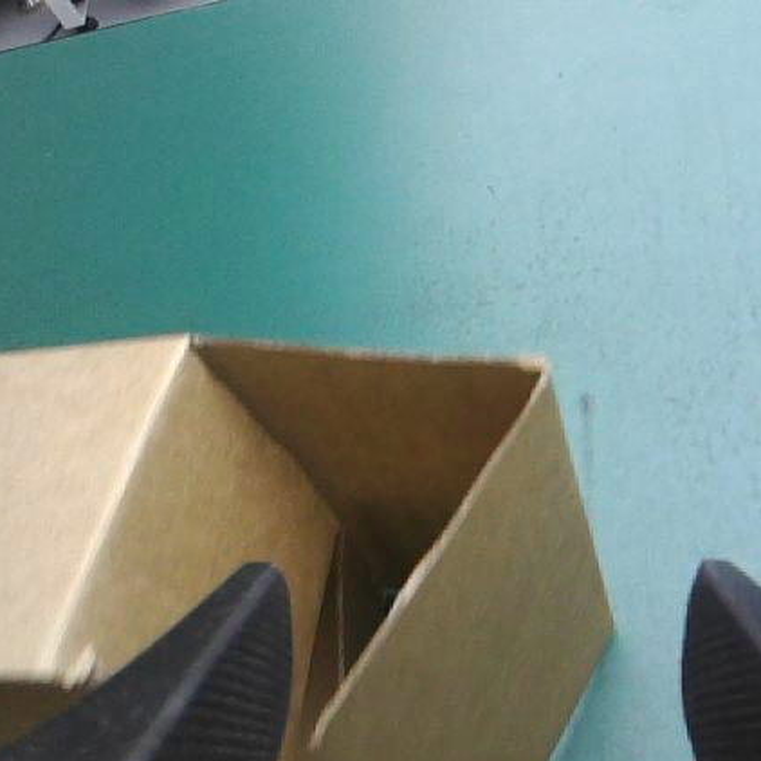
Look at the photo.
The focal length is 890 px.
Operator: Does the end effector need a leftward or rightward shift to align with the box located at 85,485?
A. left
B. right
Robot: A
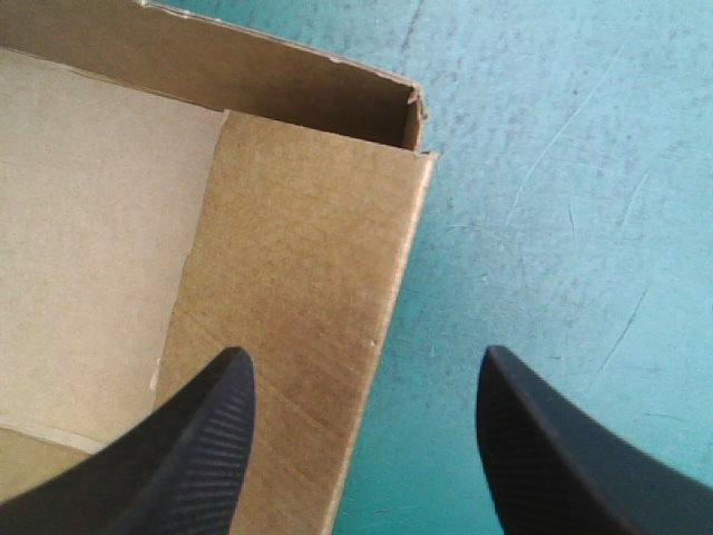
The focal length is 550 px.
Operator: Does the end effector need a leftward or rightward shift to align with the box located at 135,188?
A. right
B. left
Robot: B
